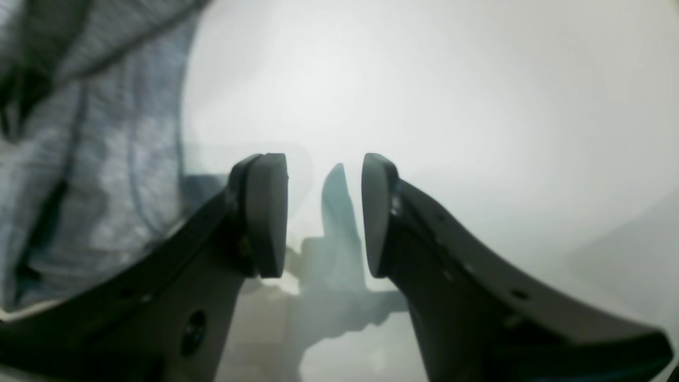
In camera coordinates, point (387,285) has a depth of 0.166 m.
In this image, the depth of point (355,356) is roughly 0.174 m.
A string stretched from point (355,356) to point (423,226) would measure 0.135 m.
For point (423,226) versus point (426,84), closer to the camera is point (423,226).
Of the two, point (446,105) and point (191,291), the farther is point (446,105).
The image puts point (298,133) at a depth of 0.137 m.
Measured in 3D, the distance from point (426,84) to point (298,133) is 0.067 m.
